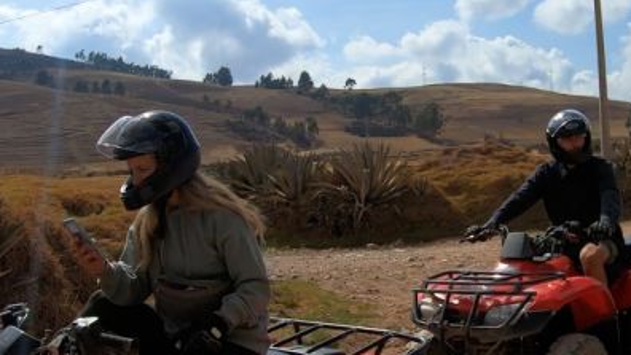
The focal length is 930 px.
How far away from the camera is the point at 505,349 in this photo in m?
5.83

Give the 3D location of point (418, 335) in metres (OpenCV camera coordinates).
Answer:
(0.60, 0.92, 5.42)

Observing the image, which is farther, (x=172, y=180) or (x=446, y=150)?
(x=446, y=150)

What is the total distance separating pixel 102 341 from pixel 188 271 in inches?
16.7

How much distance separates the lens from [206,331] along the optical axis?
12.1ft

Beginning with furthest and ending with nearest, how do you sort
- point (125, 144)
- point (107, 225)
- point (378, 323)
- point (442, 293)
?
1. point (107, 225)
2. point (378, 323)
3. point (442, 293)
4. point (125, 144)

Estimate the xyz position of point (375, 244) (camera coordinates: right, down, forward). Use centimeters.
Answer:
(110, 122, 1704)

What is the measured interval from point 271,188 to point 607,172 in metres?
12.1

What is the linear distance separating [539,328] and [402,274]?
726cm

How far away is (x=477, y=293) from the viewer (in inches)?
225

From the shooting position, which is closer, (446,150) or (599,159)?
(599,159)

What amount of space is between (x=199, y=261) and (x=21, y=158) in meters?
51.2

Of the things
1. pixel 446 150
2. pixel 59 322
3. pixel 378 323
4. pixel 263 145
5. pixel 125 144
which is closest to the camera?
pixel 125 144

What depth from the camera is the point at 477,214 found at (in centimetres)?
1839

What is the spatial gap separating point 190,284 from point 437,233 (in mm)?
14051

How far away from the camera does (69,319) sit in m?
7.26

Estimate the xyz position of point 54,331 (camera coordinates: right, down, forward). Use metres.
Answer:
(-1.79, 1.09, 6.97)

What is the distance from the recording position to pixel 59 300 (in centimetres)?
728

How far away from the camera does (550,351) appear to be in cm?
565

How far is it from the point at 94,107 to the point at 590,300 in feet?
215

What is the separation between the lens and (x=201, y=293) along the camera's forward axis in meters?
3.88

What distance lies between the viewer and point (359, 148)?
60.3 ft

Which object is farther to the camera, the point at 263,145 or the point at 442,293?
the point at 263,145
